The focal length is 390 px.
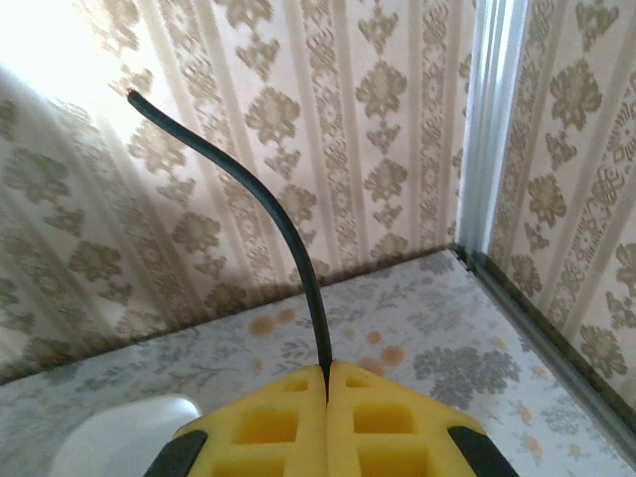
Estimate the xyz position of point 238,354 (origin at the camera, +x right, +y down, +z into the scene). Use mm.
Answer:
(-121, 170, 566)

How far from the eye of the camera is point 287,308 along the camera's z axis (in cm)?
62.0

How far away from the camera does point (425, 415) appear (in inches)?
2.63

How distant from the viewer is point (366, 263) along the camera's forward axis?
0.664 m

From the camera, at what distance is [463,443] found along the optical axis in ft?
0.192

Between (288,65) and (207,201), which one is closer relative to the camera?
(288,65)

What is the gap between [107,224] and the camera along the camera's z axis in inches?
19.58

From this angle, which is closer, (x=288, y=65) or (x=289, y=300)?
(x=288, y=65)

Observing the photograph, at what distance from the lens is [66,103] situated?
0.406 metres

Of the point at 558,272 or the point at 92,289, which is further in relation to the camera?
the point at 92,289

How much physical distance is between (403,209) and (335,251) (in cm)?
12.8

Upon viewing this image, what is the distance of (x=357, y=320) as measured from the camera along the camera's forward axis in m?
0.583

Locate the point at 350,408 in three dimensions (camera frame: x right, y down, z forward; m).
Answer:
(0.005, 0.031, 0.070)

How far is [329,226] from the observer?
59.5cm

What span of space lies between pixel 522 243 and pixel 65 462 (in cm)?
63.8

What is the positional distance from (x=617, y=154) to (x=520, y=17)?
19.1 cm

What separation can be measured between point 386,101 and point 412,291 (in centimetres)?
28.8
